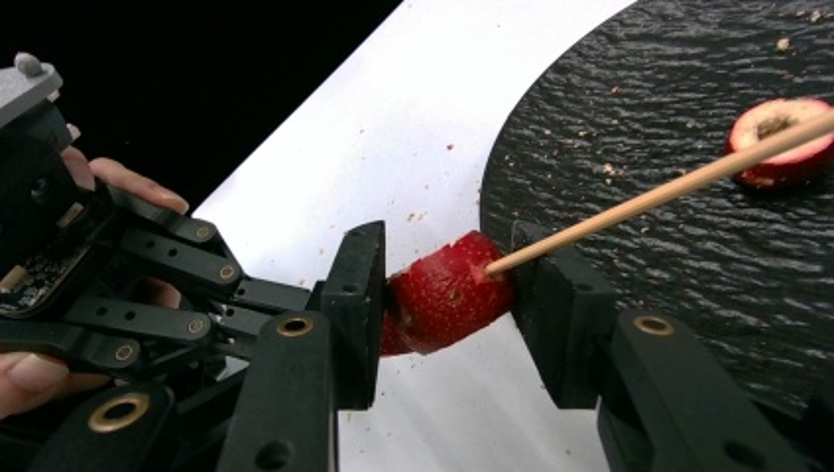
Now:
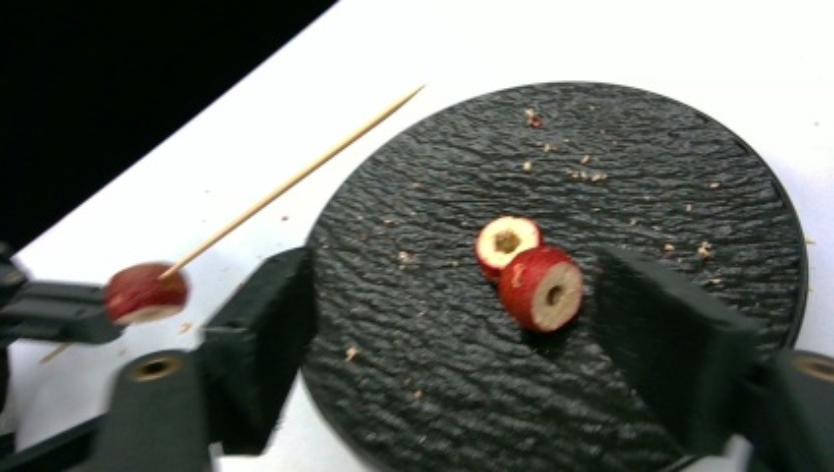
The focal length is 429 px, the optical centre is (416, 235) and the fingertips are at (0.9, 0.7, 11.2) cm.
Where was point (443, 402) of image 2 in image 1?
[699, 328]
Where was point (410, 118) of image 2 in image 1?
[595, 16]
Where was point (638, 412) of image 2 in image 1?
out of view
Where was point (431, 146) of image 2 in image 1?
[631, 43]
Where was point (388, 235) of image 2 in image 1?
[585, 148]
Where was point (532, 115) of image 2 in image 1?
out of view
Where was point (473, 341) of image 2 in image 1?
[726, 258]
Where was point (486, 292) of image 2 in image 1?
[738, 201]
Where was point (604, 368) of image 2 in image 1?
out of view
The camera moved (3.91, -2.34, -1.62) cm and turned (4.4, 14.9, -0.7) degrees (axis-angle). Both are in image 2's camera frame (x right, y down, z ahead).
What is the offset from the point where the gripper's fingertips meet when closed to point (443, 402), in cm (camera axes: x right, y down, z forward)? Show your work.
Match in image 1: (699, 328)
Lens distortion: small
Without the rotation = (699, 328) rotated by (-4.4, -14.9, 0.7) degrees = (562, 352)
Disparity in x = 562 - 443 = 119 px
Pixels from centre = 562 - 416 = 146 px
Depth = (focal length * move right - pixels from centre * move ahead) / disparity = (429 * 3.91 - 146 * (-1.62)) / 119 = (1677.39 - (-236.52)) / 119 = 1913.91 / 119 = 16.1 cm
Right of the camera = (x - centre x) * depth / focal length = (443 - 416) * 16.1 / 429 = 1.0 cm
Down from the camera = (y - centre y) * depth / focal length = (402 - 235) * 16.1 / 429 = 6.3 cm
From the fingertips = (right, down, depth) - fingertips = (1.0, 6.3, 16.1) - (0.9, 0.7, 11.2) = (0.1, 5.6, 4.9) cm
Between the fingers? no
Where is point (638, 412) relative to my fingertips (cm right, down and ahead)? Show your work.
Match in image 1: out of view, so can't triangulate
Depth by eye ~ 13.2 cm
Right of the camera = (x - centre x) * depth / focal length = (638 - 416) * 13.2 / 429 = 6.8 cm
Down from the camera = (y - centre y) * depth / focal length = (412 - 235) * 13.2 / 429 = 5.4 cm
From the fingertips = (right, down, depth) - fingertips = (6.8, 5.4, 13.2) - (0.9, 0.7, 11.2) = (5.9, 4.7, 2.0) cm
Between the fingers? no
